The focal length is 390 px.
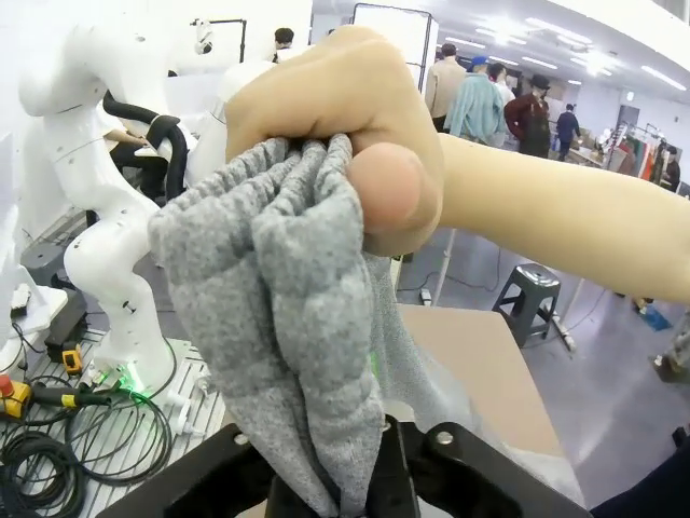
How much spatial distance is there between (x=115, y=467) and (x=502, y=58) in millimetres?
6570

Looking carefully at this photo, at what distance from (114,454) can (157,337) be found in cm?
27.1

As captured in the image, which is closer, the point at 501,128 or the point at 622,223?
the point at 622,223

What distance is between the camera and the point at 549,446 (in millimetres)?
583

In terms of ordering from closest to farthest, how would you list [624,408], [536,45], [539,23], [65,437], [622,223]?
[622,223] < [65,437] < [624,408] < [539,23] < [536,45]

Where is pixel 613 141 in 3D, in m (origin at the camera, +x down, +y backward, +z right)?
(-1.569, -3.825, 3.303)

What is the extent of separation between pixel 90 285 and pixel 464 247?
10.363 ft

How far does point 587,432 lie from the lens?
5.309 ft

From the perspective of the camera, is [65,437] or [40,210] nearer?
[65,437]

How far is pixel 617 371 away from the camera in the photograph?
202.6 centimetres

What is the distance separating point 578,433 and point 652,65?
542.7 cm

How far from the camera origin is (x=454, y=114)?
3500 millimetres

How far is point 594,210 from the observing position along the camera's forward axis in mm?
208

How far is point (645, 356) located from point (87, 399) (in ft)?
10.172

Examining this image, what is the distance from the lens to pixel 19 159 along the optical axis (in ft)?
7.370

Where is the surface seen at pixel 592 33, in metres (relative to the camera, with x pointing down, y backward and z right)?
(-3.157, -3.789, 3.312)

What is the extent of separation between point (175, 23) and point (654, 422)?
507.3 cm

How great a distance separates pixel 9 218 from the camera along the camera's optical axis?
0.773m

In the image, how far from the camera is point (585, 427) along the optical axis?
164.4cm

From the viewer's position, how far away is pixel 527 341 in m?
2.255

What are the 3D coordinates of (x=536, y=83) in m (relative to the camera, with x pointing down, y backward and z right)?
(-1.909, -3.369, 1.962)

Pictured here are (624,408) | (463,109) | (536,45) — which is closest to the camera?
(624,408)

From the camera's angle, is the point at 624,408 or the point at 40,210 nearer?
the point at 624,408
